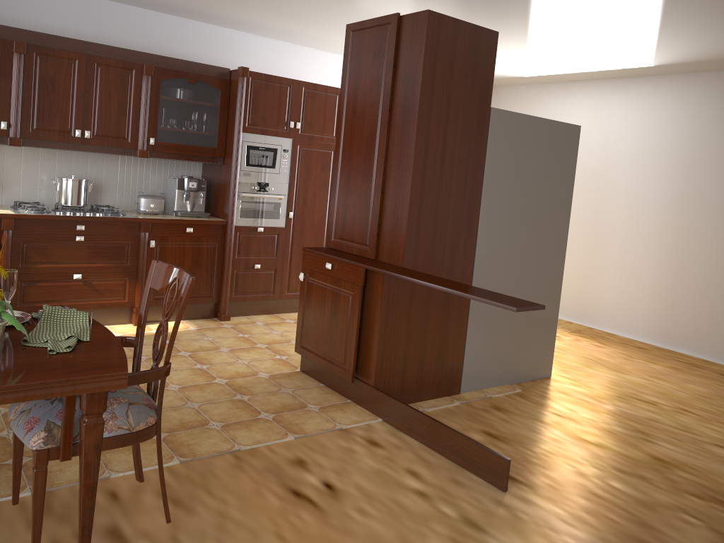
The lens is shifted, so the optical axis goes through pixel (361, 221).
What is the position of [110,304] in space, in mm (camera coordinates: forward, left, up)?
(4579, 1842, -607)

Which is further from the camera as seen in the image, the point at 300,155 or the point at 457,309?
the point at 300,155

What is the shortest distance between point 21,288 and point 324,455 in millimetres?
2605

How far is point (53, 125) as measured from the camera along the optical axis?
14.2ft

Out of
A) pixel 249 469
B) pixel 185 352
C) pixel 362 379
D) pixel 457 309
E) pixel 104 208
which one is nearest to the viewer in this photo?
pixel 249 469

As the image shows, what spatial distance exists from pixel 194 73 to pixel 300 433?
301 cm

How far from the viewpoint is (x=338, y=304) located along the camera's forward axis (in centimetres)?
358

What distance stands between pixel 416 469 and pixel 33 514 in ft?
5.43

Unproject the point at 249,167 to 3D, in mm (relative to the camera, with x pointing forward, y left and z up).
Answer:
(5133, 920, 446)

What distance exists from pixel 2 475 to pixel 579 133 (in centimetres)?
376

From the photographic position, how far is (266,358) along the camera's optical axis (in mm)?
4186

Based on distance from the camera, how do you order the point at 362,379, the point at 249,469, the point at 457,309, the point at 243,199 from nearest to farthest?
1. the point at 249,469
2. the point at 362,379
3. the point at 457,309
4. the point at 243,199

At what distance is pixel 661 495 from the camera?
2777mm

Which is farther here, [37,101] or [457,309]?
[37,101]

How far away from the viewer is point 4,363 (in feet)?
4.90

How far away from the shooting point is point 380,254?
359cm

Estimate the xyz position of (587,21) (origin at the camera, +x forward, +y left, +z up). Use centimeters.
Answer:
(420, -152, 134)

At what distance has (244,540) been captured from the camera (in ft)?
7.07

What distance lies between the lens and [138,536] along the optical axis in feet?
6.95

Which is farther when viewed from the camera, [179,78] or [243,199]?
[243,199]

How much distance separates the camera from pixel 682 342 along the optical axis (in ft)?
18.1

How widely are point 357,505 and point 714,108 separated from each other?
4.69 m

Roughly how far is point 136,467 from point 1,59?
126 inches
